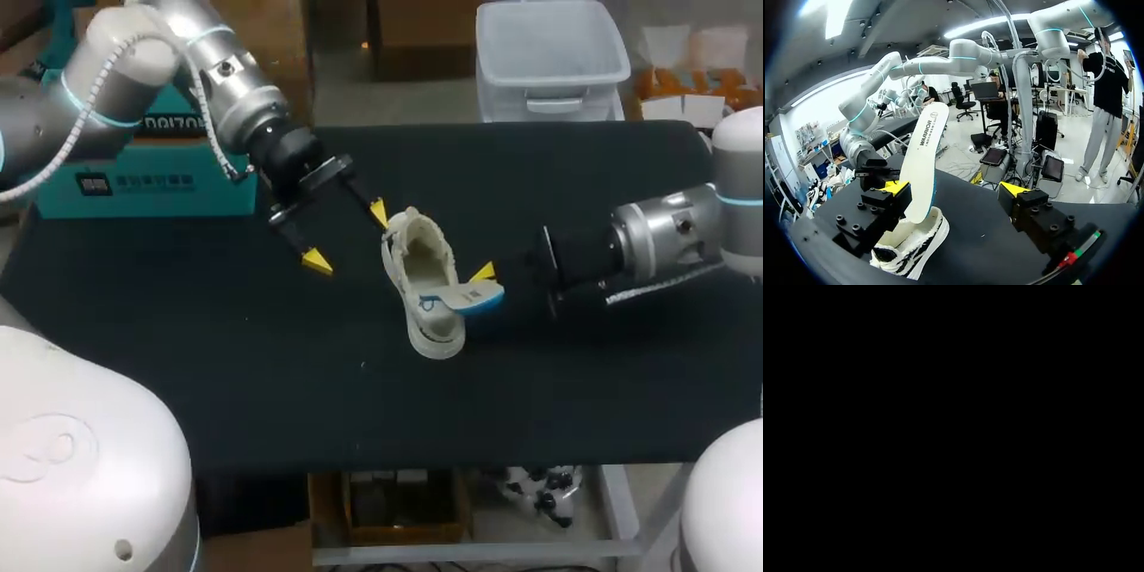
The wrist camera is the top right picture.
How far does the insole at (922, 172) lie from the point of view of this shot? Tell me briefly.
In camera coordinates, the insole at (922, 172) has a depth of 0.213 m.

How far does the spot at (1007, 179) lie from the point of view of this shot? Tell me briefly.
In camera coordinates, the spot at (1007, 179) has a depth of 1.123 m.

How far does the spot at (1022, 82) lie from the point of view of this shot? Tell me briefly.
In camera coordinates, the spot at (1022, 82) has a depth of 0.709 m.

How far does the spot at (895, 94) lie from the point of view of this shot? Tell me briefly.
In camera coordinates, the spot at (895, 94) has a depth of 1.243 m.

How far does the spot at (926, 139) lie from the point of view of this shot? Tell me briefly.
In camera coordinates, the spot at (926, 139) has a depth of 0.237 m.

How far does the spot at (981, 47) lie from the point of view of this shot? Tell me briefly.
In camera coordinates, the spot at (981, 47) has a depth of 0.519 m.

